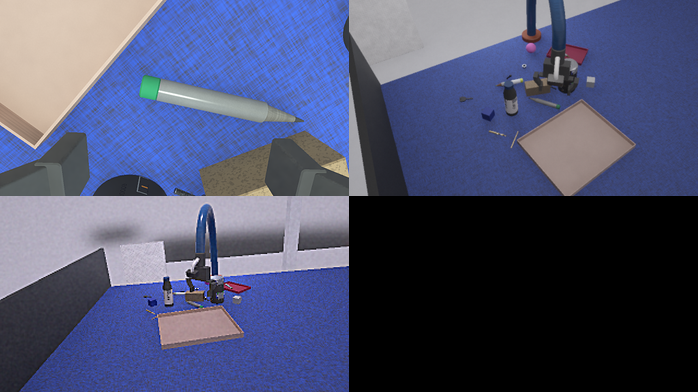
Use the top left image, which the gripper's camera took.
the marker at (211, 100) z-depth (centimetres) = 15.2
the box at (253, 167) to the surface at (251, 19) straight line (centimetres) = 10.5
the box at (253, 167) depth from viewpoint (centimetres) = 16.0
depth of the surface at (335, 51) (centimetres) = 16.3
